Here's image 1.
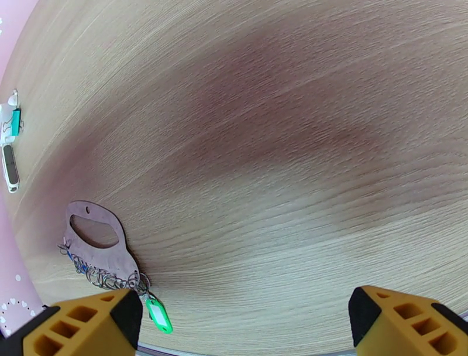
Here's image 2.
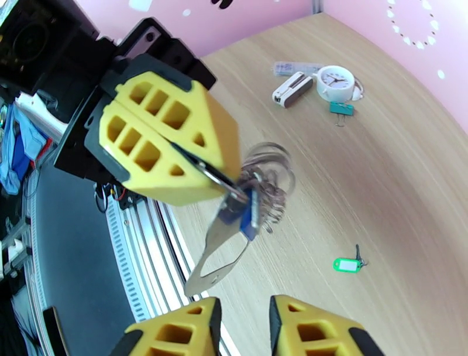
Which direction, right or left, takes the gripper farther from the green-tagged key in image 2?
left
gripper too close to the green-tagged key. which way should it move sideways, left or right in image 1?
right
